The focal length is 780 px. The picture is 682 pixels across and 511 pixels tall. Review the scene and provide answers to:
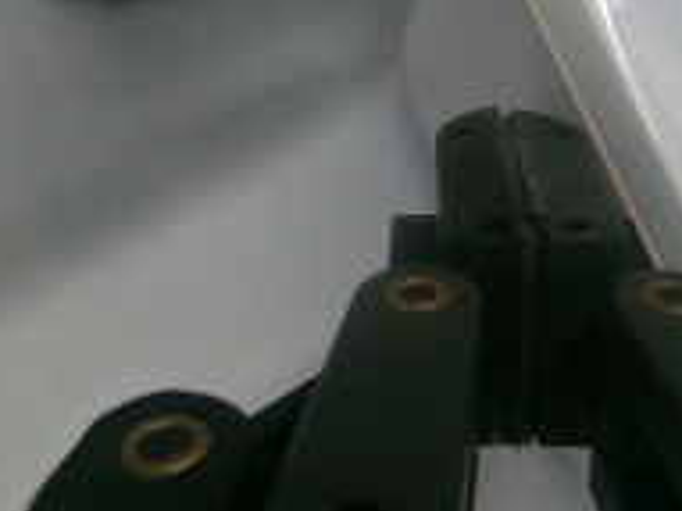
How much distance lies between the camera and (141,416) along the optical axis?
0.221 feet

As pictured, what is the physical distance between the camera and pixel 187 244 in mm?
138

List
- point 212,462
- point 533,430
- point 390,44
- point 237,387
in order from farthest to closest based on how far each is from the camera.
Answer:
point 390,44
point 237,387
point 533,430
point 212,462

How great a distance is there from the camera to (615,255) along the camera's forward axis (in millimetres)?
79

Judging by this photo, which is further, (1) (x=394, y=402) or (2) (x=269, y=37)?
(2) (x=269, y=37)

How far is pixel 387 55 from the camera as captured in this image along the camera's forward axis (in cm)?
15.4

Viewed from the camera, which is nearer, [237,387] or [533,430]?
[533,430]

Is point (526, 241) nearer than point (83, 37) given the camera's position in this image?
Yes

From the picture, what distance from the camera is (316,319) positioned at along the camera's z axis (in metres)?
0.138

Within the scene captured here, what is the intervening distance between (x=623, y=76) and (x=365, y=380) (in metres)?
0.053

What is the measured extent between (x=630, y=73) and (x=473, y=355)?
0.046m

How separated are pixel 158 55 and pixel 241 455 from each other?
101 mm

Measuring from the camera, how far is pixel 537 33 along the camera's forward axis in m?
0.100

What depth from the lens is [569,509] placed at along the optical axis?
0.137 meters

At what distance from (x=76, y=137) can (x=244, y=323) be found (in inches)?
1.71

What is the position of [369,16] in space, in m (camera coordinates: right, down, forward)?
(0.006, -0.049, 0.155)

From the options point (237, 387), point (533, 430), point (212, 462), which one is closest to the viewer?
point (212, 462)

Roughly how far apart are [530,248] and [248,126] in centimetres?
7.8

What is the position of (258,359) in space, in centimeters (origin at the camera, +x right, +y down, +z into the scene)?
(-1.3, 1.7, 13.5)

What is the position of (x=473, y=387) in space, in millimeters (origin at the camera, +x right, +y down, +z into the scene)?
(11, 11, 66)

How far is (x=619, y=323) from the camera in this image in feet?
0.237

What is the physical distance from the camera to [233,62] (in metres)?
0.148

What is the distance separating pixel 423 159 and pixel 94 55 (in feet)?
0.205
